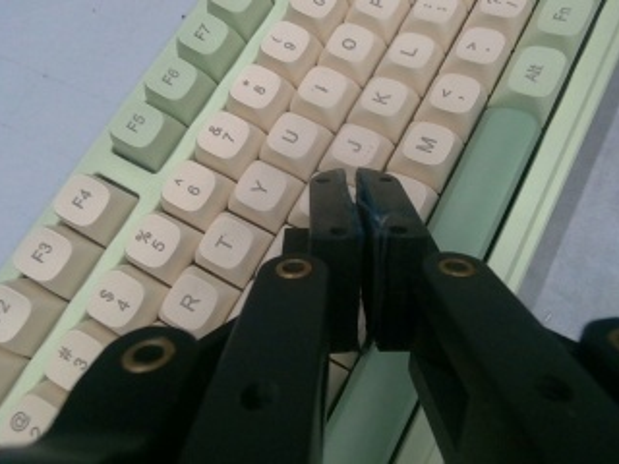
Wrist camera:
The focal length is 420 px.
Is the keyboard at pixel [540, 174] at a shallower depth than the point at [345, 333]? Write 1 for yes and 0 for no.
0
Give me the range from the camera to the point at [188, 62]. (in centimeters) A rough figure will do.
It's roughly 14 cm from the lens.
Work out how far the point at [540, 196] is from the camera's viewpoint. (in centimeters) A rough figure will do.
Roughly 12 cm from the viewpoint.
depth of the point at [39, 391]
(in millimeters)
The point at [39, 391] sits about 114 mm away.
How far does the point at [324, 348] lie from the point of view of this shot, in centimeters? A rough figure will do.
About 6 cm from the camera.
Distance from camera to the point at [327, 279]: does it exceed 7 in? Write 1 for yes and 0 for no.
0
